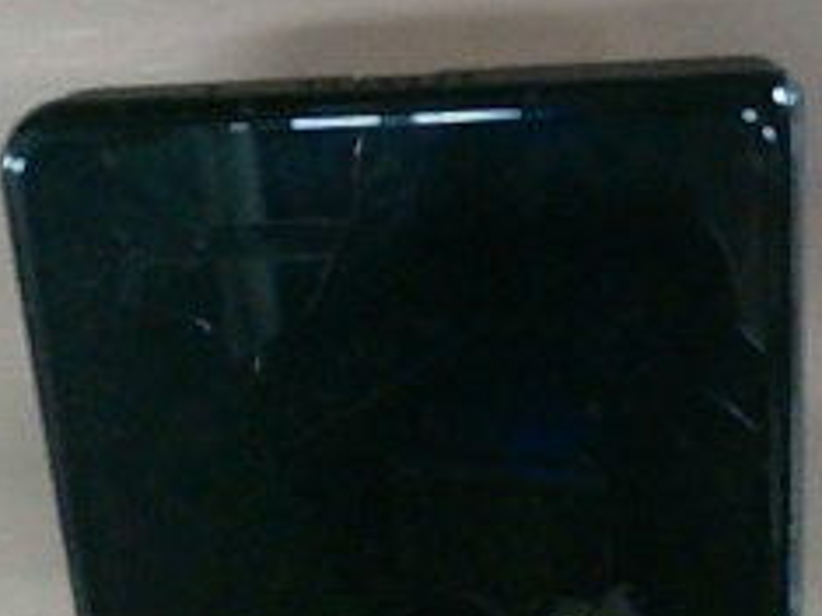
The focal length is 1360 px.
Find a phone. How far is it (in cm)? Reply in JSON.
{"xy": [417, 358], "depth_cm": 12.3}
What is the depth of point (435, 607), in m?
0.130
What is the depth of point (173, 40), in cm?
18.1
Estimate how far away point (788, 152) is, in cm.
11.8
